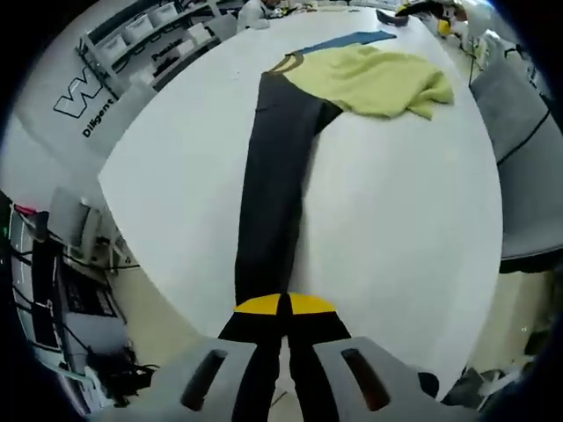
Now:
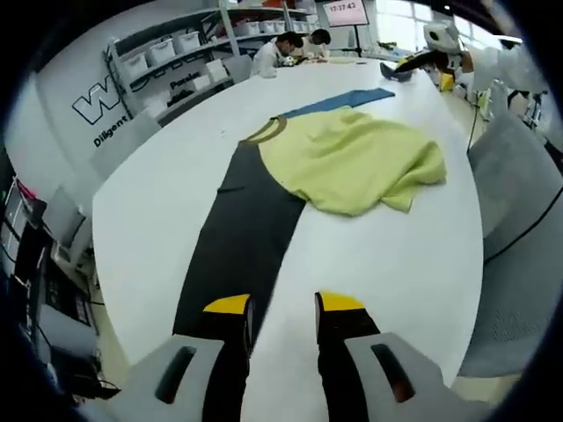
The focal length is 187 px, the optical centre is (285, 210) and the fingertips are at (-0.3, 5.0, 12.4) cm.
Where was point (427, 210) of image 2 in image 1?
[444, 122]
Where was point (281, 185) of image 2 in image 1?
[322, 98]
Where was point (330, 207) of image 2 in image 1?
[369, 111]
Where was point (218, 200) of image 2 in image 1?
[258, 117]
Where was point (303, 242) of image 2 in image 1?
[346, 143]
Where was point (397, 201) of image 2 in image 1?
[421, 109]
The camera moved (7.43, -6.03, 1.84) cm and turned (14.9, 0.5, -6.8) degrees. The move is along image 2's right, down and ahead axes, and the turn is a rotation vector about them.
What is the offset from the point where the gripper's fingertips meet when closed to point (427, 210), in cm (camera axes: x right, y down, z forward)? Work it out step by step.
Match in image 1: (444, 122)
Lens distortion: too large to triangulate
Depth ~ 19.9 cm
Right of the camera ~ 19.0 cm
Down from the camera ~ -0.1 cm
Offset = (right, down, depth) - fingertips = (19.0, -0.1, 19.9) - (-0.3, 5.0, 12.4) = (19.3, -5.1, 7.5) cm
Would closing now pinch that exact spot? no
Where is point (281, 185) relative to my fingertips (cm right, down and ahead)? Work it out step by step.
Match in image 1: (322, 98)
Lens distortion: too large to triangulate
Depth ~ 27.2 cm
Right of the camera = (x - centre x) * depth / focal length = (281 - 285) * 27.2 / 187 = -0.6 cm
Down from the camera = (y - centre y) * depth / focal length = (185 - 210) * 27.2 / 187 = -3.6 cm
Offset = (right, down, depth) - fingertips = (-0.6, -3.6, 27.2) - (-0.3, 5.0, 12.4) = (-0.3, -8.6, 14.8) cm
Would closing now pinch that exact spot? no
